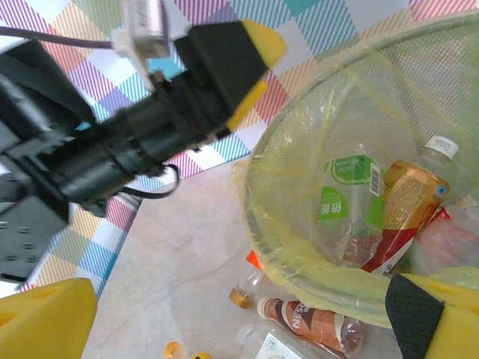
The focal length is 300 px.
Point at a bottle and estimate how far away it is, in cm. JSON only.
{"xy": [416, 190], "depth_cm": 31.7}
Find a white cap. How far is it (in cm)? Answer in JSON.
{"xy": [439, 143], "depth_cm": 33.6}
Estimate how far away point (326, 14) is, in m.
0.530
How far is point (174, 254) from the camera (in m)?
0.751
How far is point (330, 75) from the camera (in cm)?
31.1
